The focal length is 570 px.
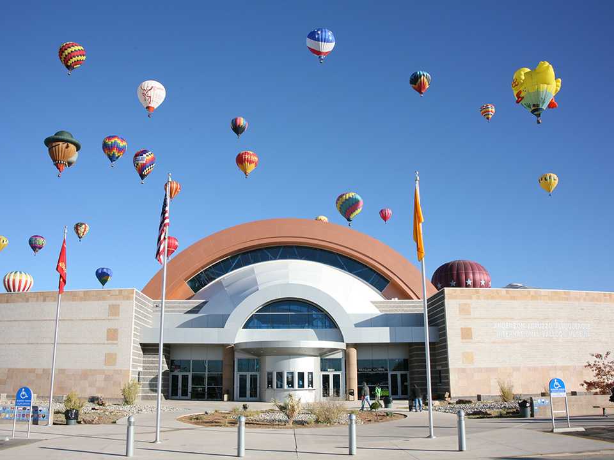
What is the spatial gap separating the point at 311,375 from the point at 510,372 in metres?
12.9

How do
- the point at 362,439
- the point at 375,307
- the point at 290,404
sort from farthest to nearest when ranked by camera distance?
the point at 375,307
the point at 290,404
the point at 362,439

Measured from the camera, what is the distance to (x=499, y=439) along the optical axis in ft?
55.2

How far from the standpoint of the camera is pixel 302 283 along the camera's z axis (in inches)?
1572

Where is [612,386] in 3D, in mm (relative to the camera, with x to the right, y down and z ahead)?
(14712, 7572, 27683)

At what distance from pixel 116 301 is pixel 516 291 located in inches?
1056

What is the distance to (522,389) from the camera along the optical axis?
3663 cm

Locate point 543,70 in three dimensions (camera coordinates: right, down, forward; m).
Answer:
(14.77, -9.97, 35.81)

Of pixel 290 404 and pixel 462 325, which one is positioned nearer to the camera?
pixel 290 404

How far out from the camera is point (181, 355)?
4152cm

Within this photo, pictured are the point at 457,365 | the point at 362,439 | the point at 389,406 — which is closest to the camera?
the point at 362,439

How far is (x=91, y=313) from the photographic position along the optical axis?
1471 inches

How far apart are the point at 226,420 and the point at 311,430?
16.1 feet

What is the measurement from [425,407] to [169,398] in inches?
753

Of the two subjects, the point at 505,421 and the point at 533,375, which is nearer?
the point at 505,421

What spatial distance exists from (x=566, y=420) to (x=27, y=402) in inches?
785

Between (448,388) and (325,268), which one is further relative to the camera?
(325,268)

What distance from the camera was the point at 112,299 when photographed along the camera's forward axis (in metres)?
37.5

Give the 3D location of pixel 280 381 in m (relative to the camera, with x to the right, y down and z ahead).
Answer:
(-1.72, 9.77, 36.59)

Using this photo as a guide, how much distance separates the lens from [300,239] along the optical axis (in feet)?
163

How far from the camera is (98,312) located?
37.4m

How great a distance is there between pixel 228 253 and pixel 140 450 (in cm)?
3391

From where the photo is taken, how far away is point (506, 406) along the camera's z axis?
28355 millimetres
